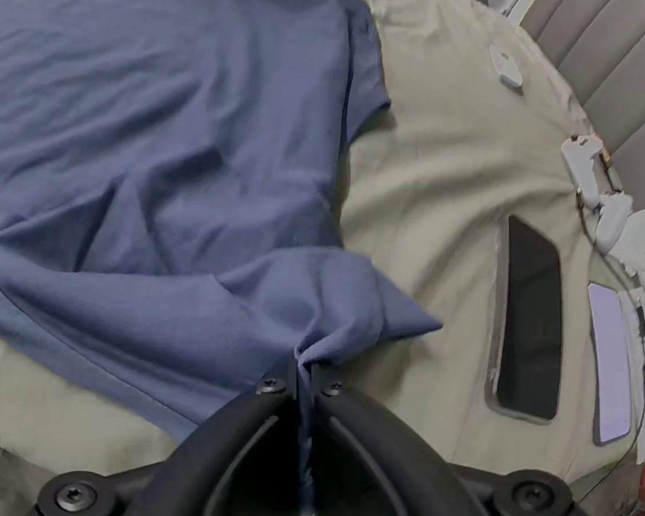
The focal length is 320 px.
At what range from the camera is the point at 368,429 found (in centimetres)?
7.2

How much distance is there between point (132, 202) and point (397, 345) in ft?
0.539

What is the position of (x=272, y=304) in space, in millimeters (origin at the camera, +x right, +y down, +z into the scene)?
(-20, 19, 131)

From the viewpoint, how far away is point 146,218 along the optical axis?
0.499 feet

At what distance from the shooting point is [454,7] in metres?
0.549

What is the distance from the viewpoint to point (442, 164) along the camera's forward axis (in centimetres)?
25.5

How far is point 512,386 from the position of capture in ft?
0.599

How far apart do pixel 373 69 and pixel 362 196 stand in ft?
0.511

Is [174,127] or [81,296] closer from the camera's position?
[81,296]

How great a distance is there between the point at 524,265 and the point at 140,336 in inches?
10.41

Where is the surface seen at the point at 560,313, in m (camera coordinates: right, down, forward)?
(0.201, 0.052, 0.225)

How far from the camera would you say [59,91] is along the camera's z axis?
0.169 m

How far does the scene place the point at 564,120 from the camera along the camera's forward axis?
43.6 cm

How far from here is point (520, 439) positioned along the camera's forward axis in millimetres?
171

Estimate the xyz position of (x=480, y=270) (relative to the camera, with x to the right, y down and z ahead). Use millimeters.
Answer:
(114, 11, 217)

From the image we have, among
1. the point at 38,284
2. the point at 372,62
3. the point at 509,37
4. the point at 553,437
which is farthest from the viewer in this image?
the point at 509,37

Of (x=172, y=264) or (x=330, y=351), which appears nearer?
(x=330, y=351)

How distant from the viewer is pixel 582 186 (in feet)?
1.085

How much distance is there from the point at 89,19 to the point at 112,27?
0.040 m

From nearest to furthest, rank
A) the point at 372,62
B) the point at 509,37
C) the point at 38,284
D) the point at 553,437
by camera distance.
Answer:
the point at 38,284, the point at 553,437, the point at 372,62, the point at 509,37

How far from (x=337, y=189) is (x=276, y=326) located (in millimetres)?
113

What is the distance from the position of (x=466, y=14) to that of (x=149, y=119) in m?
0.740

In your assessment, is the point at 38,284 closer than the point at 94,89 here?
Yes
